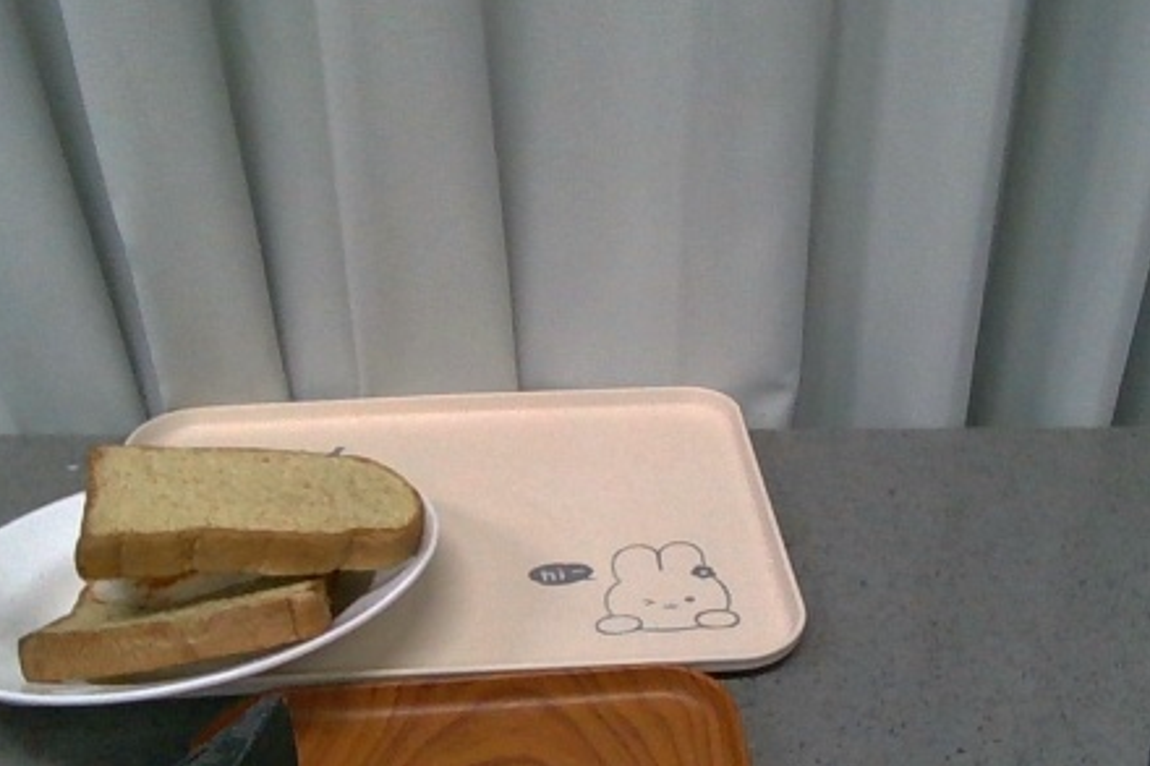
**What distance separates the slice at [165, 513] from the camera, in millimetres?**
434 mm

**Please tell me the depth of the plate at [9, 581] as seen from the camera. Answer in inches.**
19.6 in

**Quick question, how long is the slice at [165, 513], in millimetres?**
138 mm

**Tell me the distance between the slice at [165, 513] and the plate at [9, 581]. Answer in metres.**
0.127 m

